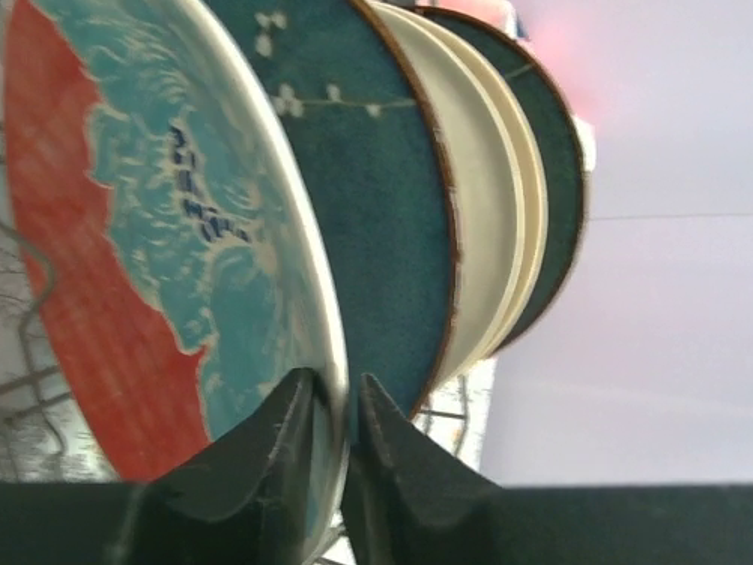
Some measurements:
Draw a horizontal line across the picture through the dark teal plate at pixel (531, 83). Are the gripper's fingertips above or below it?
Below.

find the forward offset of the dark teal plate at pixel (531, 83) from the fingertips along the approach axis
20.0cm.

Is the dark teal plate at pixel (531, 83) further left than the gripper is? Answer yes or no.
No.

